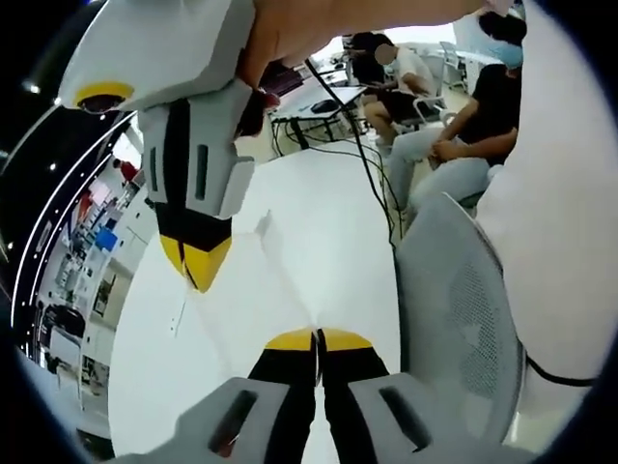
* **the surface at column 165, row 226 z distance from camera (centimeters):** 10.1
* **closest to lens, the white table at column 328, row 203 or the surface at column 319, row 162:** white table at column 328, row 203
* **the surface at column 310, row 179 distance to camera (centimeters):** 62.5
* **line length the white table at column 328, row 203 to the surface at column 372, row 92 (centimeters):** 169.4
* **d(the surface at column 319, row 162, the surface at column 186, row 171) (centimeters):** 61.7
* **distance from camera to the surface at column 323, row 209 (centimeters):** 52.1
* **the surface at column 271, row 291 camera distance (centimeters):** 42.5
